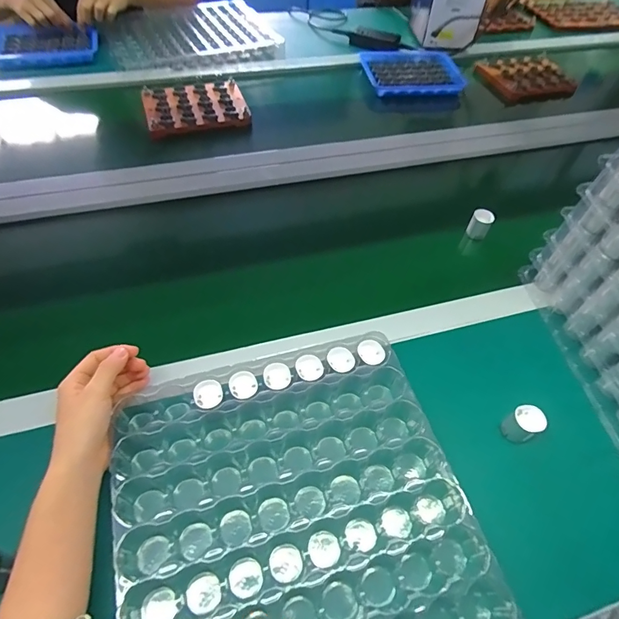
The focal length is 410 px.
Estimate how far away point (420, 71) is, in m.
0.935
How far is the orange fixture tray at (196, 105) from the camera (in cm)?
80.7
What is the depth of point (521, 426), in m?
0.421
